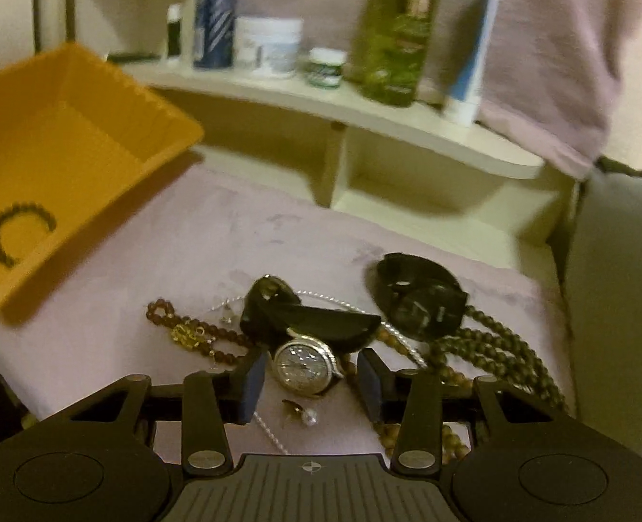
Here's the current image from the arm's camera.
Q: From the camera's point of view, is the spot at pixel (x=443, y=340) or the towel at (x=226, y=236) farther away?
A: towel at (x=226, y=236)
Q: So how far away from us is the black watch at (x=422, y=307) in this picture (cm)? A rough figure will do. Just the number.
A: 21
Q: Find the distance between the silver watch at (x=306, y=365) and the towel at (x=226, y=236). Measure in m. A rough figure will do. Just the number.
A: 0.13
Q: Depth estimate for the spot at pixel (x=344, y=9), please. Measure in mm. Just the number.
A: 267
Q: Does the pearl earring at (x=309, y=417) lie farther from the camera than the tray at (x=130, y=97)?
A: No
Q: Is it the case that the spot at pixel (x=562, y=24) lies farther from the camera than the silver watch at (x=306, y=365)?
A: Yes
